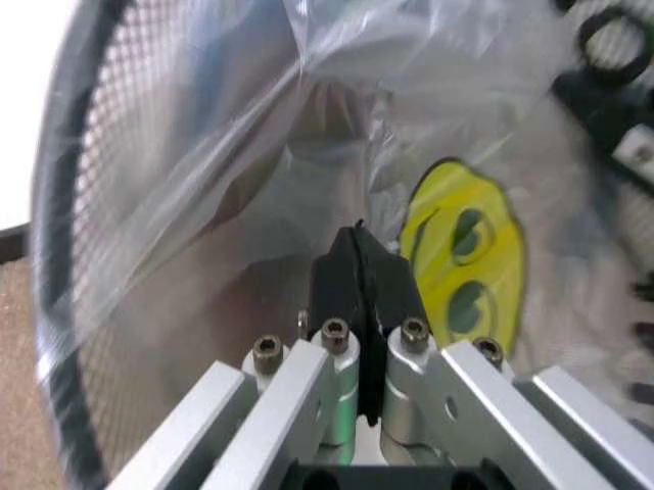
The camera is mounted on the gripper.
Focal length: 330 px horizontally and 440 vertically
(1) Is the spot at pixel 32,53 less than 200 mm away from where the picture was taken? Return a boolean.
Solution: False
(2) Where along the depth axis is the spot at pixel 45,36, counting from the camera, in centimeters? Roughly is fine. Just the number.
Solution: 35
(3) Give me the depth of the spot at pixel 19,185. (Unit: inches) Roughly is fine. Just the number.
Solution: 18
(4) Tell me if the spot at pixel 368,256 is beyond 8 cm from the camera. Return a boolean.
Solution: True
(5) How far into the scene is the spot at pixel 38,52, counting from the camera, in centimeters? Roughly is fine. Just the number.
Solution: 35
